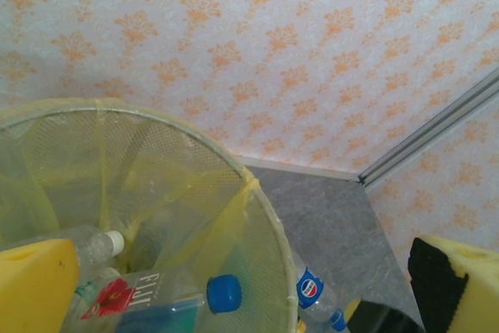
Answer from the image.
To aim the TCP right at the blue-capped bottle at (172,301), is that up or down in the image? Direction: down.
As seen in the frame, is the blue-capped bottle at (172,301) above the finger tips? No.
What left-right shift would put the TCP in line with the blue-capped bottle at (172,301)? 6 centimeters to the left, more or less.
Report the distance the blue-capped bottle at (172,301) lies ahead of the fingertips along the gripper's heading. Roughly 13 centimeters ahead of the tips.
